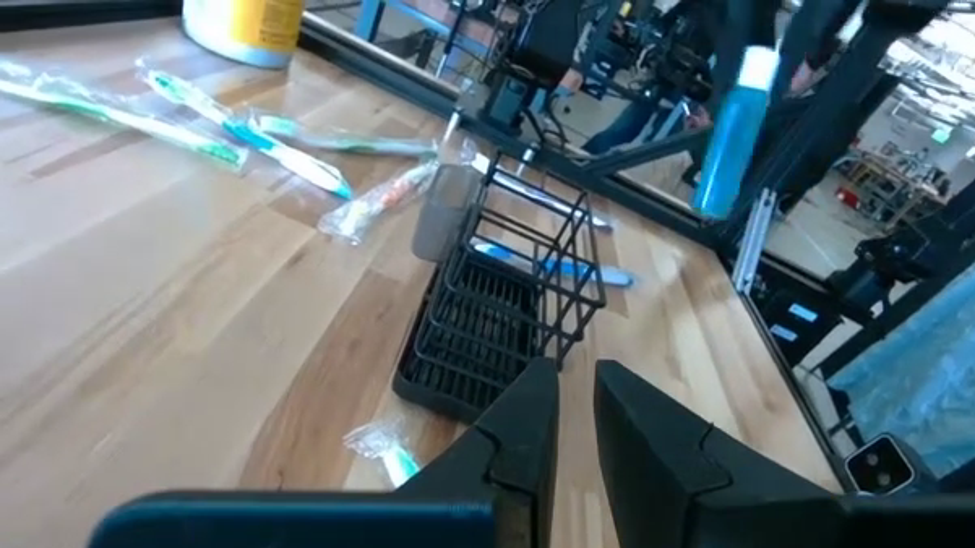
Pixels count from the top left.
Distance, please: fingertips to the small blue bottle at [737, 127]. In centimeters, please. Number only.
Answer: 23.1
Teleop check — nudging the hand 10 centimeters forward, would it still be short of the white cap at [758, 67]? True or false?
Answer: True.
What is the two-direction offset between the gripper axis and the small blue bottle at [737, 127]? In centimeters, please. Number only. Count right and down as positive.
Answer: [10.5, -4.5]
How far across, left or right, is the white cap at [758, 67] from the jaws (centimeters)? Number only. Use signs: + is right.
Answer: 11.3
